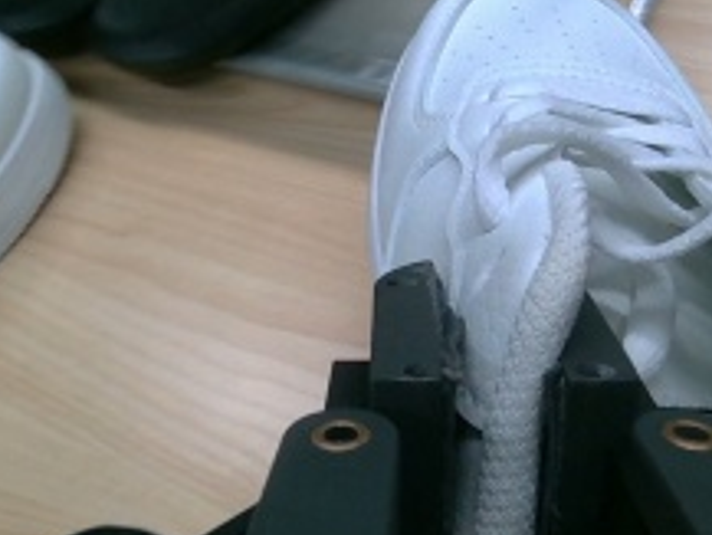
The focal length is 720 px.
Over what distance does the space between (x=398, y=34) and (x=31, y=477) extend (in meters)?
0.256

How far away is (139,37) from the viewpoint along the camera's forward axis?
348 millimetres

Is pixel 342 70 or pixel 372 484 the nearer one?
pixel 372 484

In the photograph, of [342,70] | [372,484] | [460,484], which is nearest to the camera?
[372,484]

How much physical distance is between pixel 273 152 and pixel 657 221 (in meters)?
0.221

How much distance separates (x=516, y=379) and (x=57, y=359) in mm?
250

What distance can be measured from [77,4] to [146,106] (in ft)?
0.205

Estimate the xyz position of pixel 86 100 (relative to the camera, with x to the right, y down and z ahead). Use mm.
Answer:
(-139, -87, 385)

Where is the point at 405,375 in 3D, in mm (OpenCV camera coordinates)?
(6, 12, 80)

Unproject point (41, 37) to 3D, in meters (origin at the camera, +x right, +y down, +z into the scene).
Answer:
(-0.160, -0.117, 0.381)

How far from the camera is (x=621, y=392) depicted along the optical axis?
0.075m

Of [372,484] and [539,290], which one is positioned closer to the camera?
[372,484]

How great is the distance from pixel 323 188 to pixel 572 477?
24.8 centimetres

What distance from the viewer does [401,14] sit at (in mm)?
370

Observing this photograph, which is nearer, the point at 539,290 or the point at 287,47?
the point at 539,290

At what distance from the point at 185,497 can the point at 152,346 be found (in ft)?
0.214

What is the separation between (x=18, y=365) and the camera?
11.57 inches

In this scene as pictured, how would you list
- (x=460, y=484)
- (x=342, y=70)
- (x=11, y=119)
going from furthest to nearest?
(x=342, y=70) > (x=11, y=119) > (x=460, y=484)

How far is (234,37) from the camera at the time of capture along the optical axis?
35.0cm

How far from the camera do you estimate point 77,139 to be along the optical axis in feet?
1.208

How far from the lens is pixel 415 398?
0.079 metres

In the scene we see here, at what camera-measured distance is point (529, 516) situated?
8.1 cm

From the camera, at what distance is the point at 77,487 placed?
25.7cm
